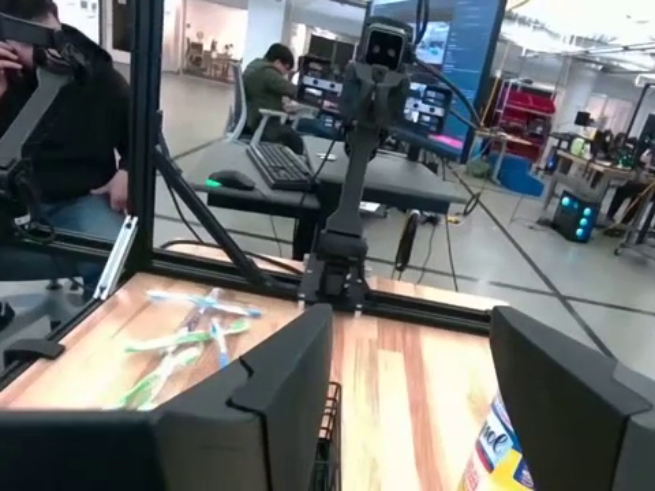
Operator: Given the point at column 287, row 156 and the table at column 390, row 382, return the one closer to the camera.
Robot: the table at column 390, row 382
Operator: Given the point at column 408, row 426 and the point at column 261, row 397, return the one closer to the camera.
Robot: the point at column 261, row 397
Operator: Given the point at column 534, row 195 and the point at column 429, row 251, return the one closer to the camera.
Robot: the point at column 429, row 251
